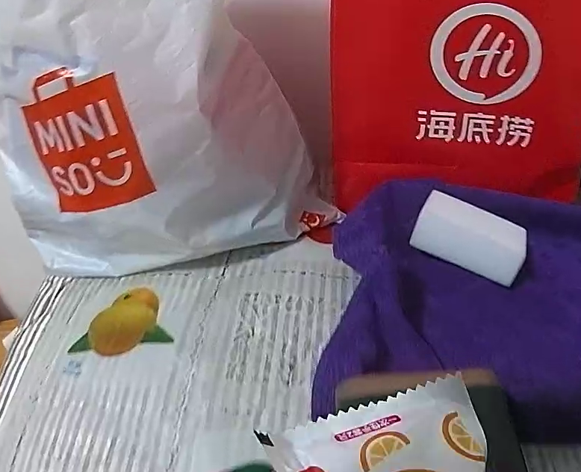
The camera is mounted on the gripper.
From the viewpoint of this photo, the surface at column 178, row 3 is 239 mm away.
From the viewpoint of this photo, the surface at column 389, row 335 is 261 mm away.
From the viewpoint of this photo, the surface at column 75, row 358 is 308 mm away.
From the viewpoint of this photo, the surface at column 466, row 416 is 107 mm away.
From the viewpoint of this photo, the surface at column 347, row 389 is 195 mm away.
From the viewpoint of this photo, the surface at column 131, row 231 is 324 mm away.
